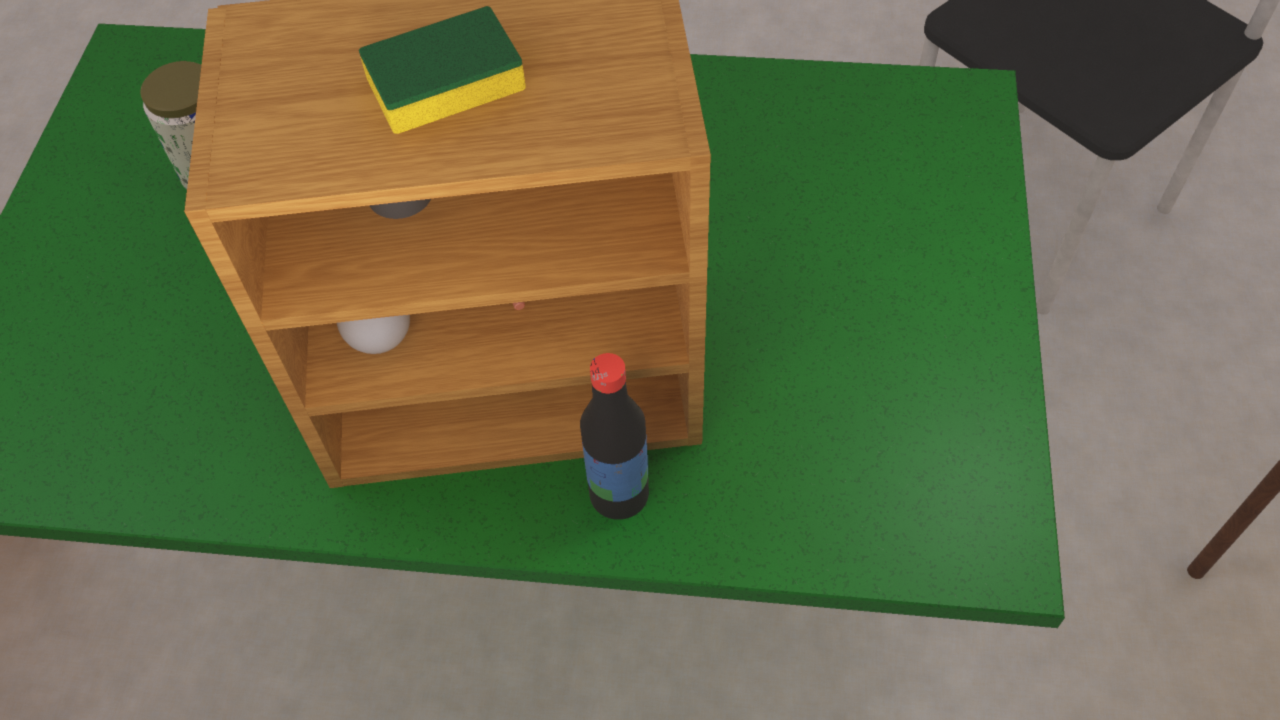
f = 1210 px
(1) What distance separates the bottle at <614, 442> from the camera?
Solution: Depth: 108.1 centimetres.
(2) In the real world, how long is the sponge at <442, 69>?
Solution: My estimate is 10.9 centimetres.
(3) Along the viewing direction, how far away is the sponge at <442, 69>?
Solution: 90.1 centimetres, roughly.
